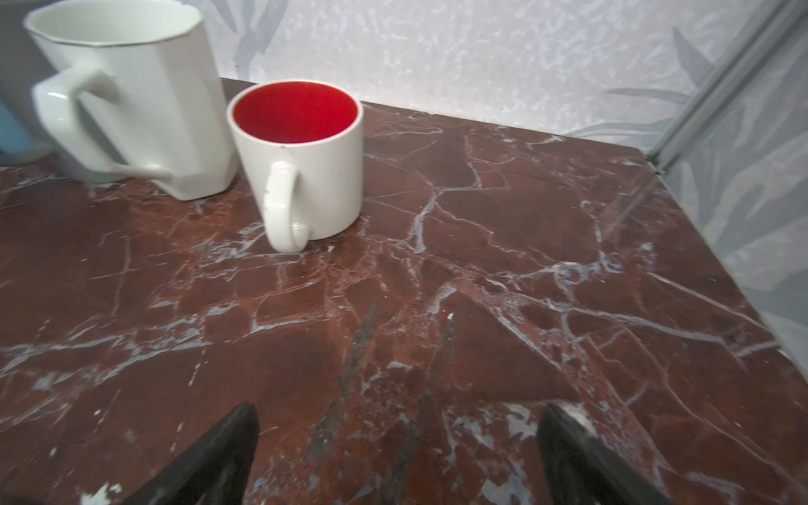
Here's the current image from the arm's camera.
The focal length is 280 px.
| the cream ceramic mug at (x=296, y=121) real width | 0.079 m. |
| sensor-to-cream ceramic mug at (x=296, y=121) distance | 0.226 m. |
